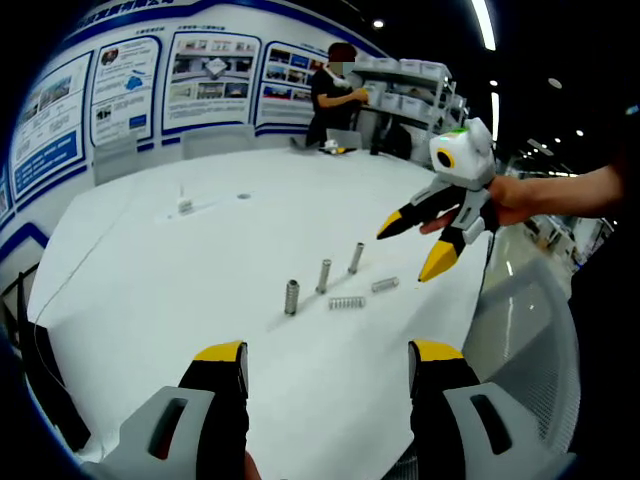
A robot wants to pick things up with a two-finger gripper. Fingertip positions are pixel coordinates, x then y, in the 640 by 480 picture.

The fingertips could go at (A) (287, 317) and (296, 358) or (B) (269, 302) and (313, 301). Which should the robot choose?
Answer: B

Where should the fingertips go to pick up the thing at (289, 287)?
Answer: [[267, 302], [313, 295]]

